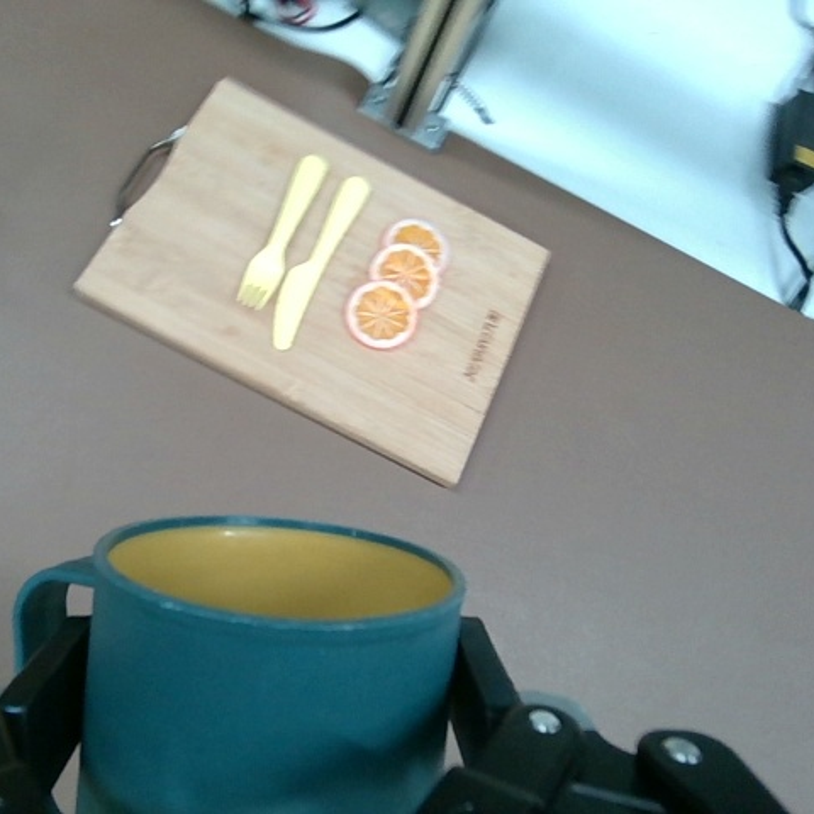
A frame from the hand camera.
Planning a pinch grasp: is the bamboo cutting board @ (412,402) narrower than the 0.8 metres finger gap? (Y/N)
Y.
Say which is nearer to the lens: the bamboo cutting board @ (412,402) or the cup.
The cup.
